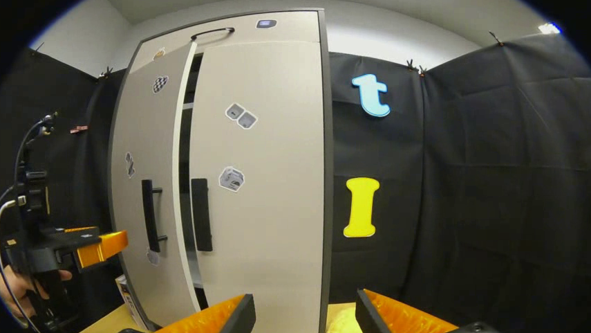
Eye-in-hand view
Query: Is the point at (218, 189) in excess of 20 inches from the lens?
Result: no
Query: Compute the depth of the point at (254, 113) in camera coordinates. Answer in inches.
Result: about 15.7 inches
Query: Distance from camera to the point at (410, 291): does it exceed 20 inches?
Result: yes
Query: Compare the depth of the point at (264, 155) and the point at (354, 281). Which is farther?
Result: the point at (354, 281)
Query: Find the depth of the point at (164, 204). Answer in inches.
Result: about 13.1 inches
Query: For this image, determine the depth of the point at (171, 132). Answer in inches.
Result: about 13.0 inches
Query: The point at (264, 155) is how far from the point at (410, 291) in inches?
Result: about 48.2 inches
